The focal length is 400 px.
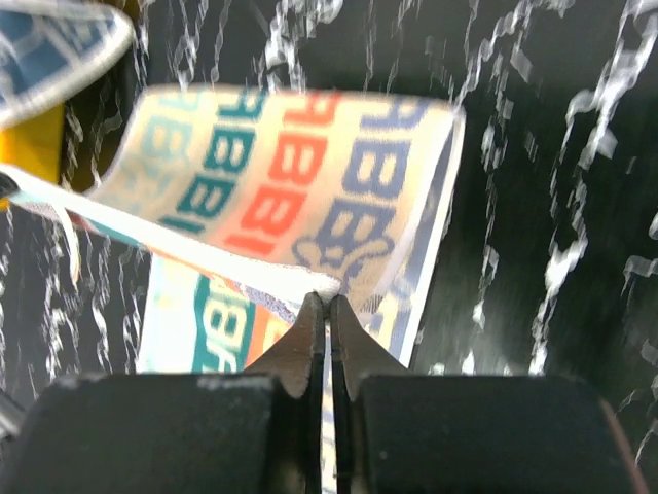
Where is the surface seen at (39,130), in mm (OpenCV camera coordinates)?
(-306, -126, 414)

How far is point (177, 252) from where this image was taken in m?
0.176

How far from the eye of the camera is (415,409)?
3.2 centimetres

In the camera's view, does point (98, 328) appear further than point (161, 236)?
Yes

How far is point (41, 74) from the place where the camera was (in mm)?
367

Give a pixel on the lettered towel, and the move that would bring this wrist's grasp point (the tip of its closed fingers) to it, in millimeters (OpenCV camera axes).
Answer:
[309,154], offset (-12, -78, 96)

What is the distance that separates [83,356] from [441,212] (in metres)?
0.425

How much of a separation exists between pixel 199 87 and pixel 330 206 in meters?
0.196

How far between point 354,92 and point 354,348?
0.739 ft

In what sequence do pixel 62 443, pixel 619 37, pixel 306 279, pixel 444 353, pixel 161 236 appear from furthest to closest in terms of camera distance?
pixel 444 353 > pixel 619 37 > pixel 161 236 > pixel 306 279 > pixel 62 443

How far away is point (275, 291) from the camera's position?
15.6 centimetres

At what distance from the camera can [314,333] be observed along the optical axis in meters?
0.103

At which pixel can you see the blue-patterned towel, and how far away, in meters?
(46, 42), 0.359 meters

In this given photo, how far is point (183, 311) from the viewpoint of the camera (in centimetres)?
36.3

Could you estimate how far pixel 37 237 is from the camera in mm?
478

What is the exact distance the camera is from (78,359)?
454 millimetres

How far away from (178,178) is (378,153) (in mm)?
152

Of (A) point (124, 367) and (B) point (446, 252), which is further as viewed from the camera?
(A) point (124, 367)

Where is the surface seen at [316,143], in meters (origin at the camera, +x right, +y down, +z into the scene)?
(-0.010, -0.066, 0.245)
